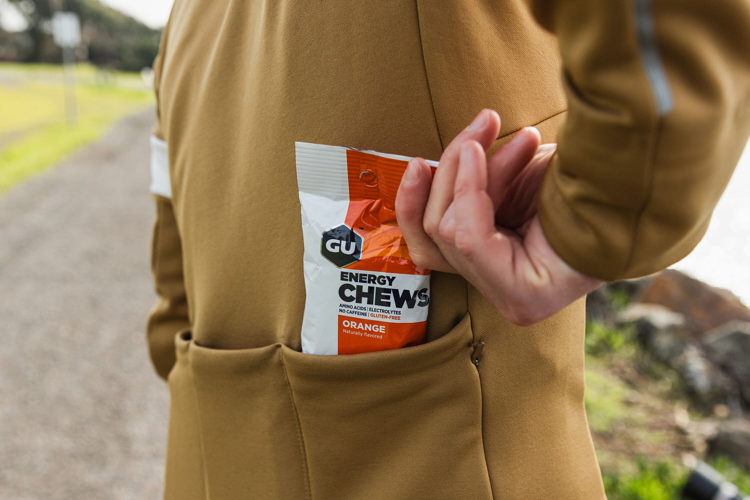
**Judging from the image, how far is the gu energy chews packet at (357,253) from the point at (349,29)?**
About 13.2 cm apart.

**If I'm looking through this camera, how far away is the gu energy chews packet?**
It's 43.3 cm away.

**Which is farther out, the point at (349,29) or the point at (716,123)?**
It's the point at (349,29).

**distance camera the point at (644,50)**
Close to 30.7 cm.

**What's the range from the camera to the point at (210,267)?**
51.0 cm.

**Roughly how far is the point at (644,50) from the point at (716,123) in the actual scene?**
It's about 4.5 cm.

